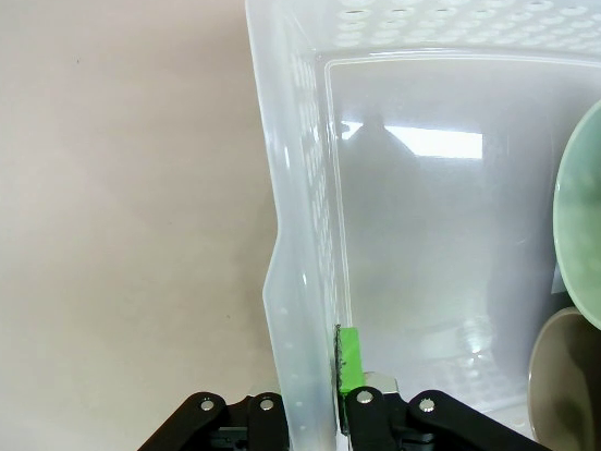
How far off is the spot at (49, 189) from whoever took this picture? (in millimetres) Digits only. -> 177
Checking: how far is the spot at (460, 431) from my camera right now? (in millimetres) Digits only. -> 80
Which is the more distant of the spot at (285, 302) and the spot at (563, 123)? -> spot at (563, 123)
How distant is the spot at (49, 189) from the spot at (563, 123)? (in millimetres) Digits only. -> 252
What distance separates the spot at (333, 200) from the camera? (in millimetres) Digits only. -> 165
